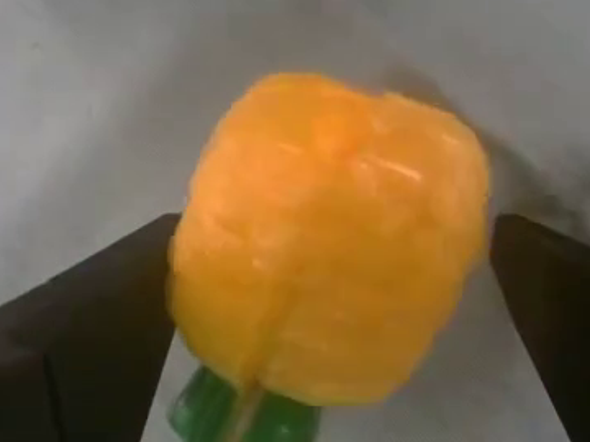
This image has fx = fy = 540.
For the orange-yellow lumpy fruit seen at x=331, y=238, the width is 1.7 inches.
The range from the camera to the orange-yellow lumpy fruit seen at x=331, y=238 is 2.9 inches.
